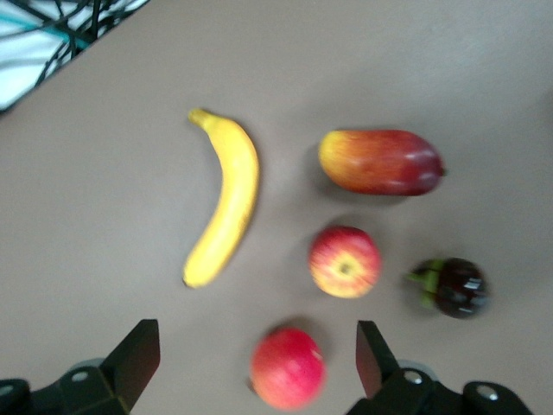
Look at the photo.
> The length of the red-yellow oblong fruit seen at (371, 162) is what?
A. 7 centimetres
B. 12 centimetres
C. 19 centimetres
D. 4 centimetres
B
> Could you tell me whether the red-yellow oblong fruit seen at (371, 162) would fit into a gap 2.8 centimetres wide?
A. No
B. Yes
A
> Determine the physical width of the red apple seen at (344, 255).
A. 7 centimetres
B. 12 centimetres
A
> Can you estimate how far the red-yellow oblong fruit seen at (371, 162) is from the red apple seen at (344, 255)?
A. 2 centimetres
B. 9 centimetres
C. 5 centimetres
B
